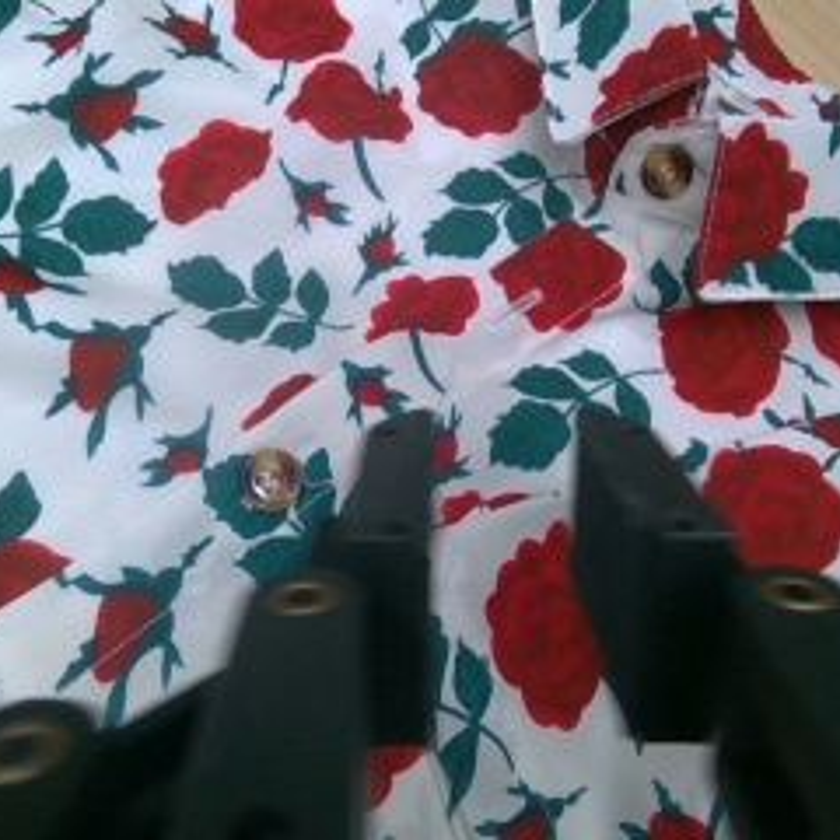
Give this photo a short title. Gripper above a floral shirt
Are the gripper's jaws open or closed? The jaws are open.
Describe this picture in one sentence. A robot gripper with two dark jaws hovers over a white garment printed with red roses and green leaves, which has a collar and brown buttons.
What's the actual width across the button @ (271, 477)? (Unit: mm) 12 millimeters.
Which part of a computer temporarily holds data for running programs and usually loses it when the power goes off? RAM
